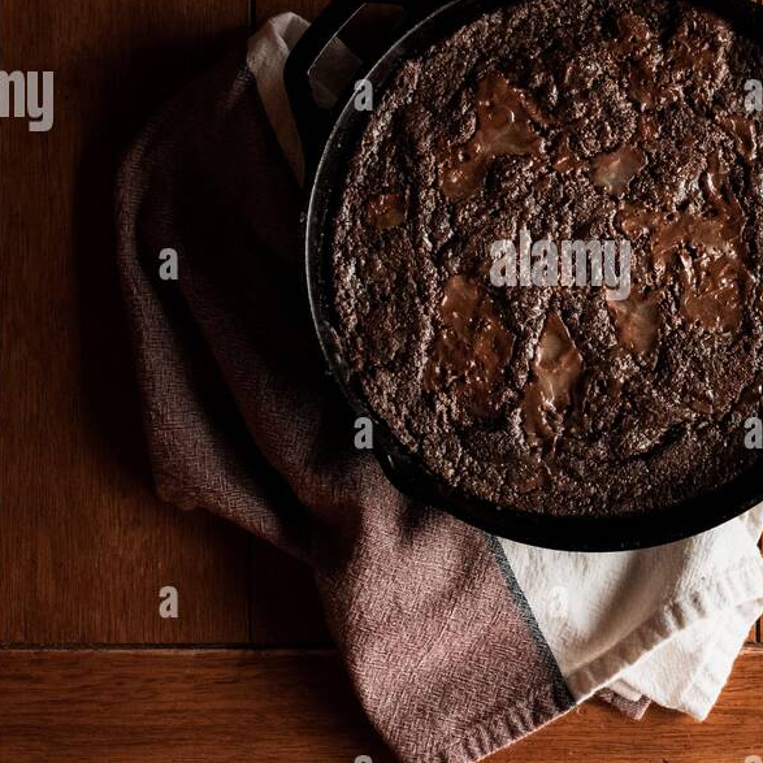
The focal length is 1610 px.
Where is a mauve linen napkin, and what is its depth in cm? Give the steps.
Position in the image: (333, 502)
Edge pixels: (122, 164), (697, 718)
Span in the image = √((697 - 122)² + (718 - 164)²) = 798 px
Physical span ≈ 40.9 cm
Distance from the camera = focal length × physical span / span in the image = 1610 × 40.9 / 798 = 82.5 cm
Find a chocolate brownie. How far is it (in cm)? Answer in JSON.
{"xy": [599, 199], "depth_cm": 77.5}
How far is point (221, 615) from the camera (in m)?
0.869
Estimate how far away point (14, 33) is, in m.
0.867
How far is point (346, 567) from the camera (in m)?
0.810
